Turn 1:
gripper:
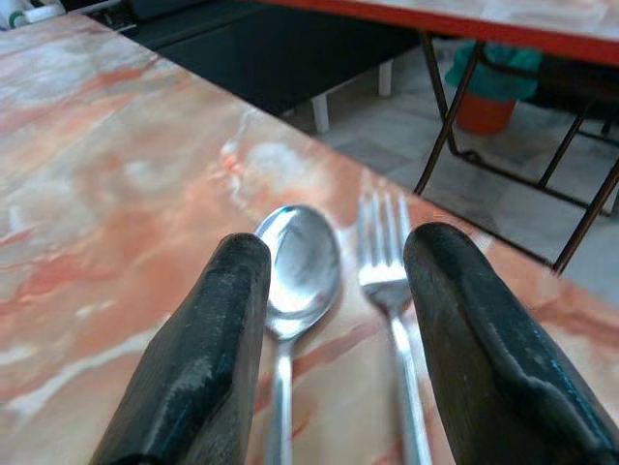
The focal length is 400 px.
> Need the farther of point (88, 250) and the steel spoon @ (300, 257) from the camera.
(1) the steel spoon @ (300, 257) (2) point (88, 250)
2
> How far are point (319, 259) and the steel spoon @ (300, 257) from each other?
0.8 centimetres
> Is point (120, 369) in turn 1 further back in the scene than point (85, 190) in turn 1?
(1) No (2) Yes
1
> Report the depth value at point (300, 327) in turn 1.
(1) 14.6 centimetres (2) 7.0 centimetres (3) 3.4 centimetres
1
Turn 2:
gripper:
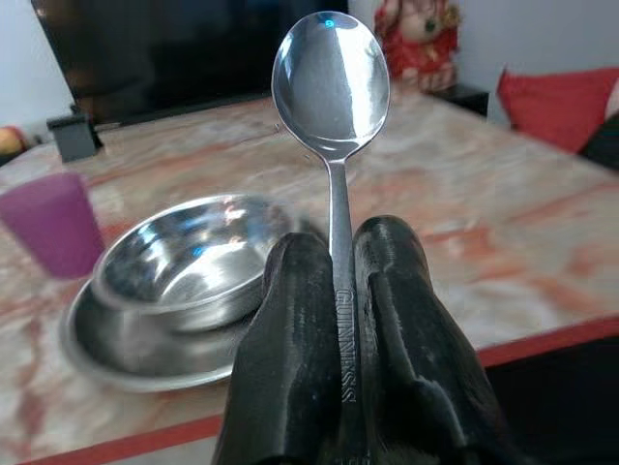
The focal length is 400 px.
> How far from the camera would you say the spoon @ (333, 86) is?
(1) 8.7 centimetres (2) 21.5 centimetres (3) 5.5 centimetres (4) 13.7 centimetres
4
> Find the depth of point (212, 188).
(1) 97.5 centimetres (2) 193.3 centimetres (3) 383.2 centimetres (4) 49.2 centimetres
4
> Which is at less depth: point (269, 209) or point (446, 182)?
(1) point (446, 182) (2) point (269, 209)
2
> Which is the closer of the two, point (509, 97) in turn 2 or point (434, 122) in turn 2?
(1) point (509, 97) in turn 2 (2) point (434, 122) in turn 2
2
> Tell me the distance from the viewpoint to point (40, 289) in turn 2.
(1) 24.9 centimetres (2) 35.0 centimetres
2
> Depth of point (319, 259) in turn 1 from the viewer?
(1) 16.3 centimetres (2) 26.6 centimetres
1
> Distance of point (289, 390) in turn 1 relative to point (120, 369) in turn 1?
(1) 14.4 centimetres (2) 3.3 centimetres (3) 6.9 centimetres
3
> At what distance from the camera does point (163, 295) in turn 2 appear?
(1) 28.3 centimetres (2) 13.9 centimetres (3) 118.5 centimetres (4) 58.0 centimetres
1
